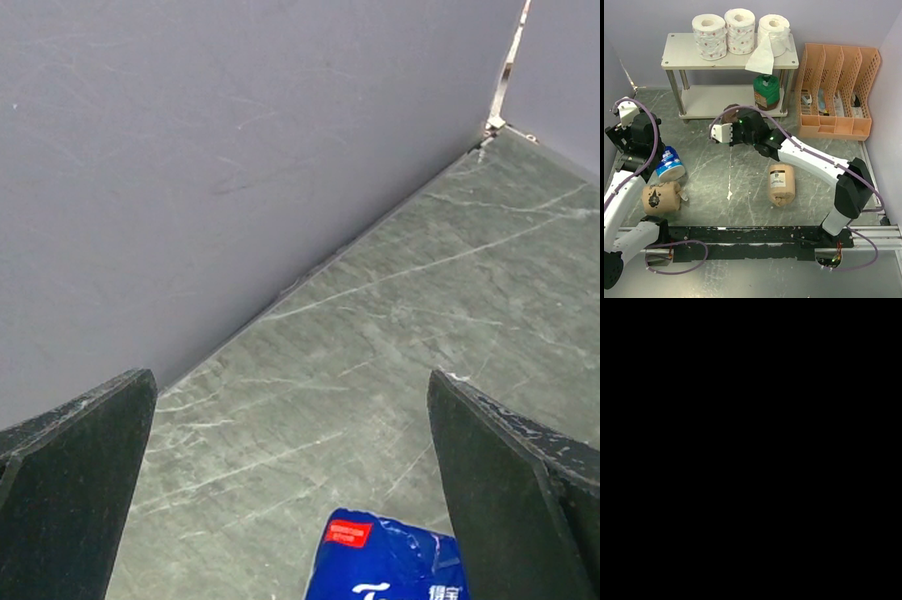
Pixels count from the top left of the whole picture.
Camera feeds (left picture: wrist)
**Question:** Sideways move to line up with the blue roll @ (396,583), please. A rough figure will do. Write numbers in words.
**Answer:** Forty-six millimetres right.

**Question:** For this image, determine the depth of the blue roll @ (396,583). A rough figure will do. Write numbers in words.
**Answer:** Two hundred seventy-four millimetres.

